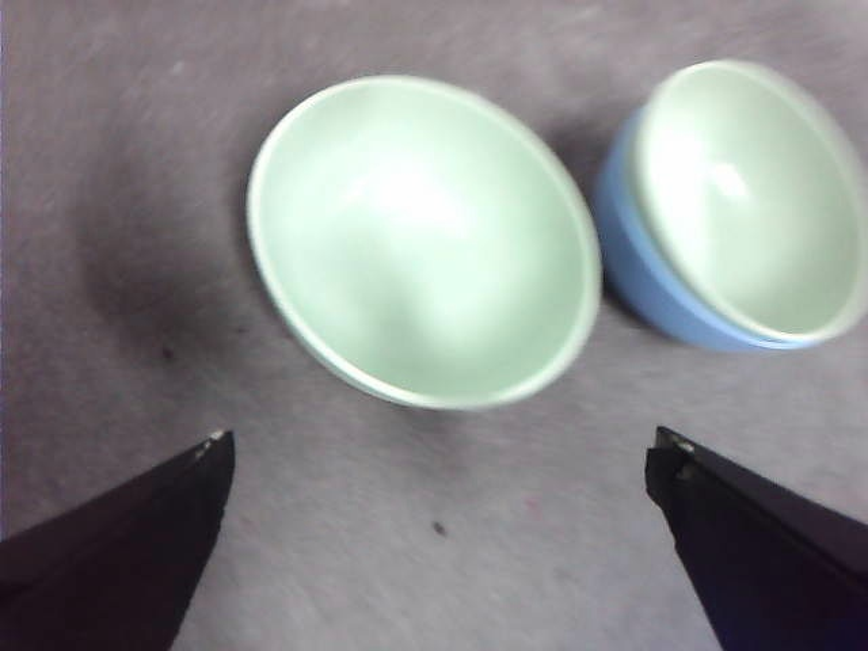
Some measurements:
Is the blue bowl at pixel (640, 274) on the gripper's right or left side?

right

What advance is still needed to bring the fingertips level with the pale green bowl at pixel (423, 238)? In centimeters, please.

17.8cm

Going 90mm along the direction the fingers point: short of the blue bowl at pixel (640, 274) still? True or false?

true

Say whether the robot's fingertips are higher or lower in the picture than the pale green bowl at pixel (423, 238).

lower

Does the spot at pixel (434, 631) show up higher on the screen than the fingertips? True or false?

false

